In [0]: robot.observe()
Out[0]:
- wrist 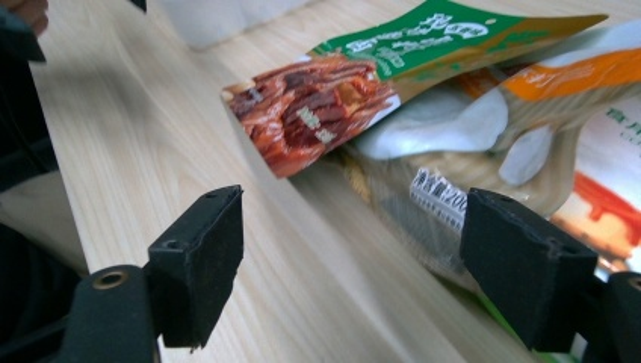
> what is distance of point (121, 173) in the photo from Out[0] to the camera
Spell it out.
Two hundred thirty-two millimetres
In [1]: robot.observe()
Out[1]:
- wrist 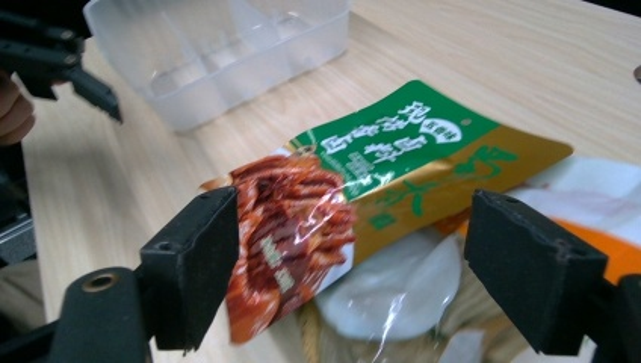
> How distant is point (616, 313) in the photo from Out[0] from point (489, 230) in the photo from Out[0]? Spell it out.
Thirty-one millimetres
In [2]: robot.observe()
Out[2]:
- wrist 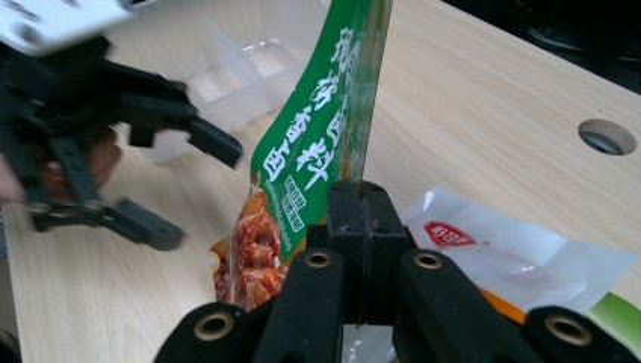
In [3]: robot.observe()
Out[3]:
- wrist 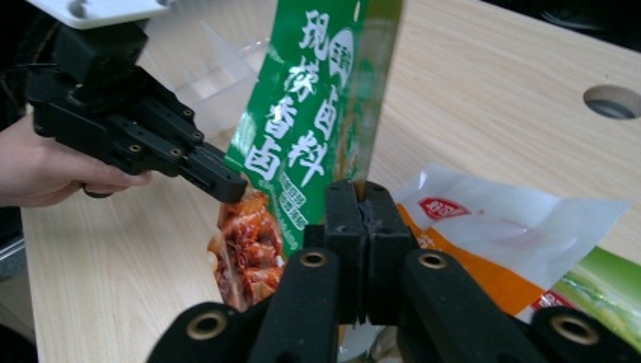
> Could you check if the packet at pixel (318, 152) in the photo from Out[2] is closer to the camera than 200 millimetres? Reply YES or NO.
YES
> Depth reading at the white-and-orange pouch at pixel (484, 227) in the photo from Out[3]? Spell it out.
Two hundred five millimetres
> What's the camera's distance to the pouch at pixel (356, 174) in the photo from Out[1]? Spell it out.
Two hundred thirty-four millimetres
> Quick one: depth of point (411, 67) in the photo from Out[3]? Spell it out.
Three hundred eighty-one millimetres
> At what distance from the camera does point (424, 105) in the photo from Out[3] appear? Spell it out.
Three hundred forty-one millimetres
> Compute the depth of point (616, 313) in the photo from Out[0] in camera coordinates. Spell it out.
Fifty-seven millimetres
